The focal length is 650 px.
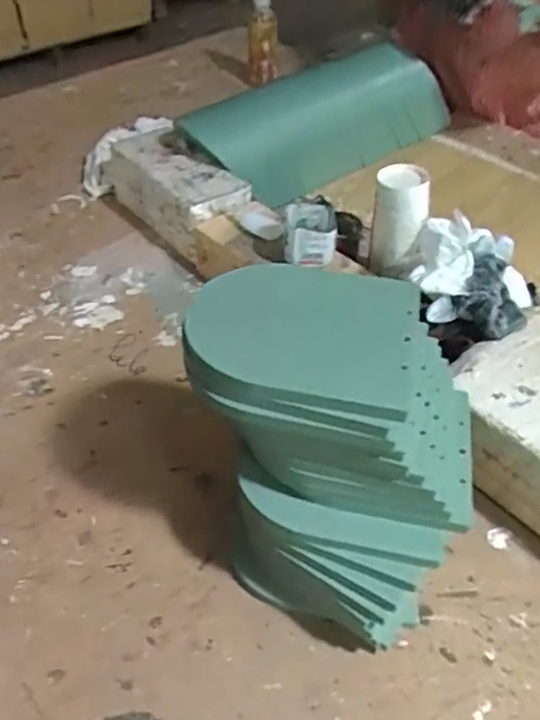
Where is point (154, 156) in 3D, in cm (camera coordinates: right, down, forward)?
(-17.1, -30.0, 94.9)

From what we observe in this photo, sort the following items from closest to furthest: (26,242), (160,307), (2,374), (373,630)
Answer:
(373,630)
(2,374)
(160,307)
(26,242)

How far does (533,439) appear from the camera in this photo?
0.59 meters

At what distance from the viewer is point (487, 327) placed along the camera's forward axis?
0.66 metres

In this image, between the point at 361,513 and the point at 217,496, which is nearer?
the point at 361,513

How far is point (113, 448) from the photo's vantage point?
693 mm

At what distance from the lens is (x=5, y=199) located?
1.07 meters

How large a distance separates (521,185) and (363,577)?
2.546ft

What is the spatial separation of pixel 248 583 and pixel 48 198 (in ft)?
2.44

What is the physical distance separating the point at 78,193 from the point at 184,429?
1.759ft

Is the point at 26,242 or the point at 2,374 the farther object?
the point at 26,242

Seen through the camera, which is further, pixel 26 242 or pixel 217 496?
pixel 26 242

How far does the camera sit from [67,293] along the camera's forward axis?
0.88 metres

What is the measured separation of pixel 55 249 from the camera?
928 mm

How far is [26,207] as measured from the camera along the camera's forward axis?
3.412 ft

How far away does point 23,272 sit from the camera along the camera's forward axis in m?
0.92

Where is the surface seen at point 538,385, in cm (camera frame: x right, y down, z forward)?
(26.5, 2.5, 63.6)

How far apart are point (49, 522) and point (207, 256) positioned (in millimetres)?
397

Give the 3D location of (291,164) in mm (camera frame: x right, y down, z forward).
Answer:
(33, -304, 1000)

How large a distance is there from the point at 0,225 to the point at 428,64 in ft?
2.44

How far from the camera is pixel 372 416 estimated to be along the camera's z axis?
1.431 feet

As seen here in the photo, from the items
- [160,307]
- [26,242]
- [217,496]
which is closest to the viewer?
[217,496]

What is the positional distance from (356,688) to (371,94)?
0.82m
